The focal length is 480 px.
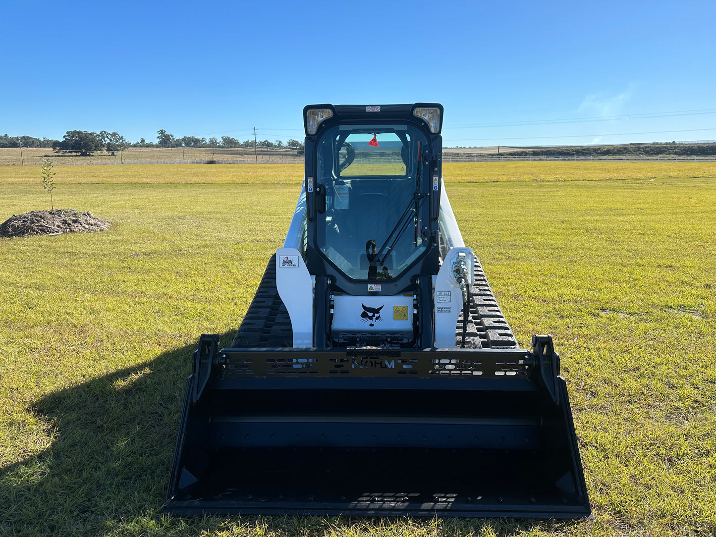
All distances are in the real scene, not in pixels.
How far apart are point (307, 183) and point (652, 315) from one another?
5333 millimetres

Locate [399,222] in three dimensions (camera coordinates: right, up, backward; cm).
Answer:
(40, 44, -470)

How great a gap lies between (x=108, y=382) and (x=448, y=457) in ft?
11.9

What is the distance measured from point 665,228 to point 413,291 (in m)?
12.3

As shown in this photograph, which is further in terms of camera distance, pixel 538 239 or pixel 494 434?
pixel 538 239

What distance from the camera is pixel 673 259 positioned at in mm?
10047

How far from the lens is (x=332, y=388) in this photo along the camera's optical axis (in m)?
3.61

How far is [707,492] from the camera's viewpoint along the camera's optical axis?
11.3ft

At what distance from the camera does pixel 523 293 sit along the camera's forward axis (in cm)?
795

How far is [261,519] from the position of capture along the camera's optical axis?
320 centimetres

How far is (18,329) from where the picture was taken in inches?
256

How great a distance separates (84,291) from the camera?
26.8 feet

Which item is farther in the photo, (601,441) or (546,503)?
(601,441)

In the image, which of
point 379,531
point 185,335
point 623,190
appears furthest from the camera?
point 623,190

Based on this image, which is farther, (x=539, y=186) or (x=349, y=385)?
(x=539, y=186)

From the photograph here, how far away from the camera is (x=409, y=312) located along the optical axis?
459 centimetres

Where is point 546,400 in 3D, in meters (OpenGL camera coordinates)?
(1.38, -0.96, -3.54)

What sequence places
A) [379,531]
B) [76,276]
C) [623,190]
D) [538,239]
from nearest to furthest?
[379,531] → [76,276] → [538,239] → [623,190]

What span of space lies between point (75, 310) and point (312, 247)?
4.53 m

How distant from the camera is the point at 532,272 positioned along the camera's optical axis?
9.22 m

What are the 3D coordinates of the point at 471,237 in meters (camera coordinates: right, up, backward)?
(3.03, 0.83, -12.95)

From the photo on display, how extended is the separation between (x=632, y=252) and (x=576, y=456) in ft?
29.4

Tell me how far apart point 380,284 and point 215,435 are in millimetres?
1958
